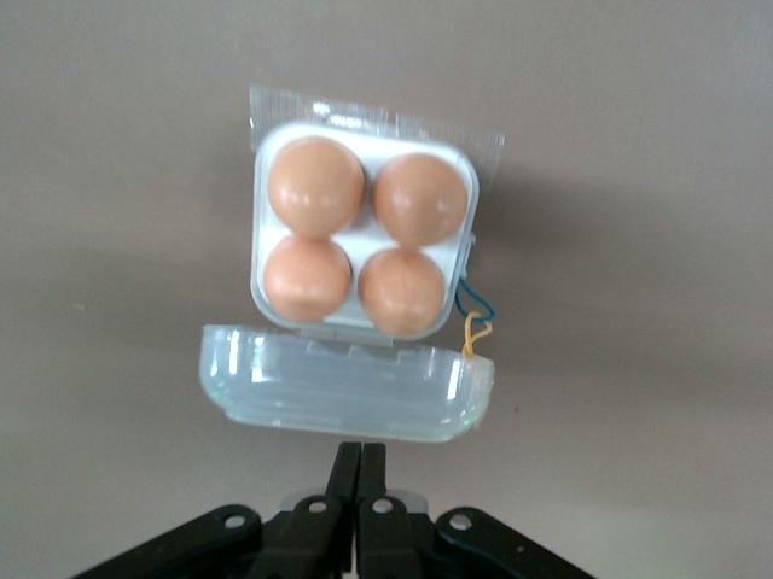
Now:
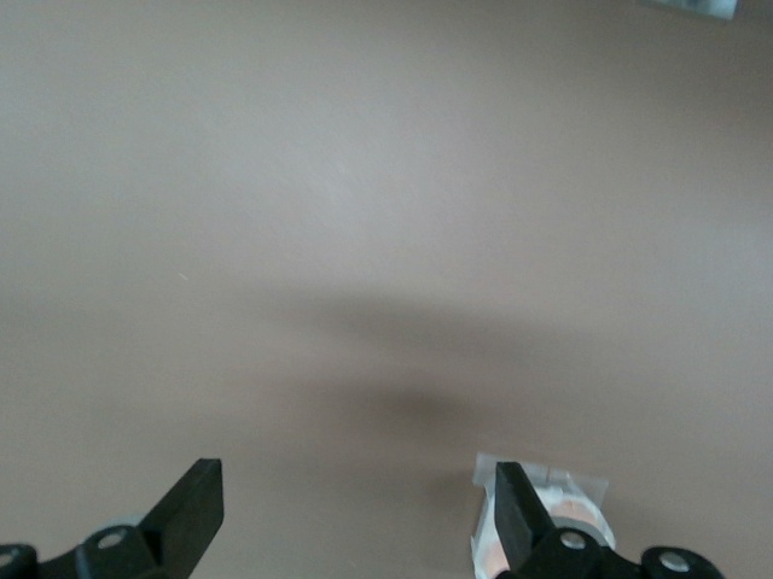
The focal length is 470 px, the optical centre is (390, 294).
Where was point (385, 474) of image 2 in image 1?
[86, 151]
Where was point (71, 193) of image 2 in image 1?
out of view
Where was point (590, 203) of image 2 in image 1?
out of view
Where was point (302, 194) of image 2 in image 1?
out of view
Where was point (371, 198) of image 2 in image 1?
out of view
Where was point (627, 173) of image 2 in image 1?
out of view
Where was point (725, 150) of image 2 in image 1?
out of view
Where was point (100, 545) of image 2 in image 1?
on the gripper
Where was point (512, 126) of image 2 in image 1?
out of view
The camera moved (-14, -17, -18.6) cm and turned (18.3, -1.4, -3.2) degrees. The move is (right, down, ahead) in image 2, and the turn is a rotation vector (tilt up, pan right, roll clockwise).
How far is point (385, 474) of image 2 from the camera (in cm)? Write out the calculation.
In image 1: (86, 151)
Lens distortion: small
Corrected for the turn = (86, 151) rotated by (-18.3, 1.4, 3.2) degrees = (120, 291)
Shift in x = 120 - 385 = -265 px
Pixels from centre = 120 - 390 = -270 px
Depth = (focal length * move right - pixels from centre * move ahead) / shift = (470 * (-14) - (-270) * (-18.6)) / (-265) = (-6580 - 5022) / (-265) = -11602 / (-265) = 43.8 cm
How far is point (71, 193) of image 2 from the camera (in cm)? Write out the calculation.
In image 1: out of view, so can't triangulate
Depth ≈ 39.5 cm
